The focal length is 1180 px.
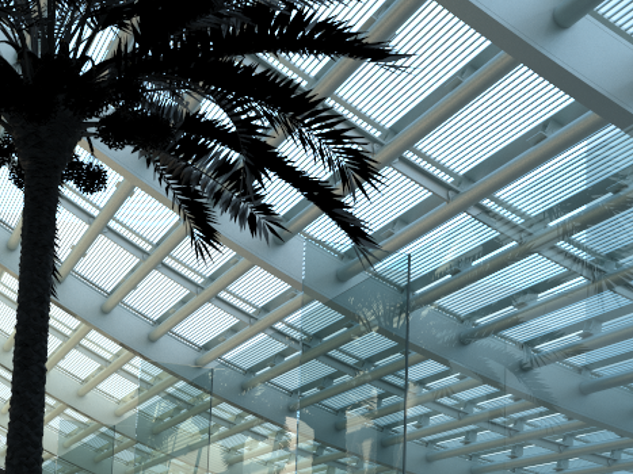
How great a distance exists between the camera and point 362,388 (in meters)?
5.17

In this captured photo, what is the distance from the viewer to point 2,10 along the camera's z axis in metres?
7.11

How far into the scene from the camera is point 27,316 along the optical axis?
806 centimetres

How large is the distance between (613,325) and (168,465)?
4303 mm

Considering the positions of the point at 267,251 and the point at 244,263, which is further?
the point at 244,263

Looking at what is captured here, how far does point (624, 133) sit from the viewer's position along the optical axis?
13.5 feet

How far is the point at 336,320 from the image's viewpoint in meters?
5.21

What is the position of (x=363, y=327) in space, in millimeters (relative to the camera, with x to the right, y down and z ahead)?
(208, 400, 5254)

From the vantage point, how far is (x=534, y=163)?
11.6 meters

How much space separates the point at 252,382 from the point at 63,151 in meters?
2.42

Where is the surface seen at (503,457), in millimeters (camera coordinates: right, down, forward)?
(700, 823, 4425)

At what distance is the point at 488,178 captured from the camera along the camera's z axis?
39.9 ft

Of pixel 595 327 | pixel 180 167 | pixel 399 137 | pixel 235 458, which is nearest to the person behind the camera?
pixel 595 327

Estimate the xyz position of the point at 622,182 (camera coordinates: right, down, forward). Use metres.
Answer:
(1.00, -0.16, 4.07)

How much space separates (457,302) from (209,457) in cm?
327

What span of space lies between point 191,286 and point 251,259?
9.94ft

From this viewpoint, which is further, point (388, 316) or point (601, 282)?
point (388, 316)

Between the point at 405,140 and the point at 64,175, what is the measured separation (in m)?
4.02

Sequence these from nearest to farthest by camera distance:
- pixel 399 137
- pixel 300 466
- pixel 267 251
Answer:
pixel 300 466, pixel 399 137, pixel 267 251

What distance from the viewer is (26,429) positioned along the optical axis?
25.6 feet

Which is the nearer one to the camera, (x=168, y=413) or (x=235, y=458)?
(x=235, y=458)

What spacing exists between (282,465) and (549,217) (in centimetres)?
264

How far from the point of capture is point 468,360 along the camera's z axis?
4.79 meters
